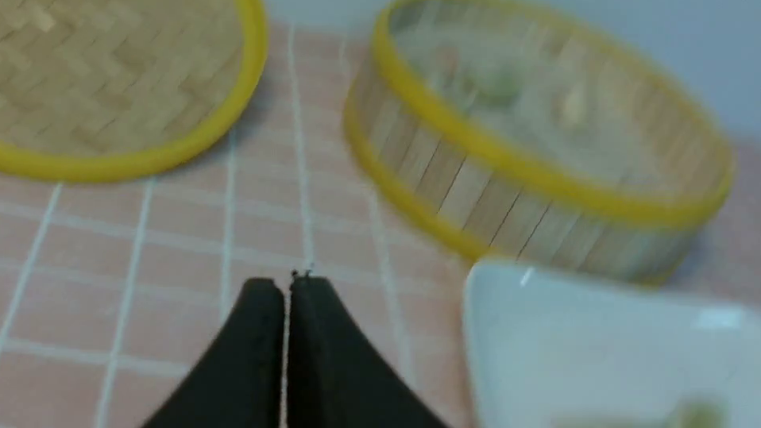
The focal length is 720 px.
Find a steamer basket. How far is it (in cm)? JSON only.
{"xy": [491, 198], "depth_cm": 42.2}
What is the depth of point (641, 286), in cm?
45.9
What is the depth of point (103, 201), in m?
0.394
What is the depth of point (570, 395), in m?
0.385
